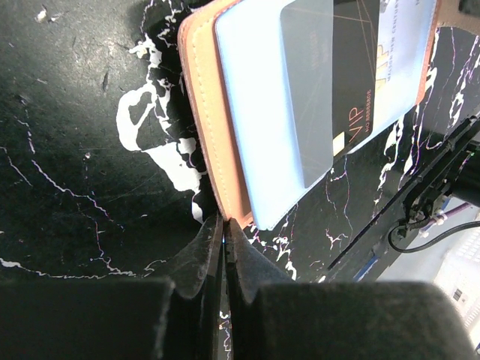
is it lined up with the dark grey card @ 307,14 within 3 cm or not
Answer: Nope
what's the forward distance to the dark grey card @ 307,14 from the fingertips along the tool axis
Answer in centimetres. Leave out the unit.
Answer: 3.3
